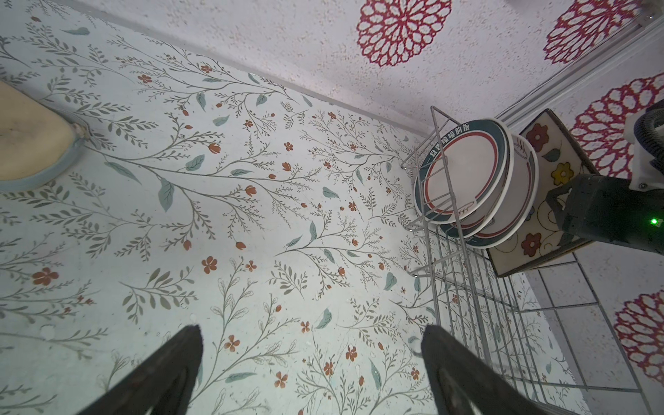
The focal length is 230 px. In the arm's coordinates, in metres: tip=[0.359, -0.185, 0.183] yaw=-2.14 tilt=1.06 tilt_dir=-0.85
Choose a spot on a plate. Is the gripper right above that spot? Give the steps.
Plate: pixel (510, 215)
Where the gripper would land: (230, 347)
Error right in the image ≈ 0.386 m
Error up in the image ≈ 0.166 m
Image right, in the arm's axes = (cos(yaw), sin(yaw)) = (cos(-2.14), sin(-2.14)) = (-0.539, -0.842)
Image up, in the arm's axes = (-sin(yaw), cos(yaw)) = (0.842, -0.539)
Move = error right * image right + error up * image up = 0.386 * (-0.539, -0.842) + 0.166 * (0.842, -0.539) = (-0.068, -0.414) m
New position = tip + move = (0.359, -0.185) + (-0.068, -0.414) = (0.291, -0.599) m
Distance to move = sqrt((-0.068)^2 + (-0.414)^2) = 0.420 m
Lined up (within 0.02 m)? 0.420 >= 0.02, so no
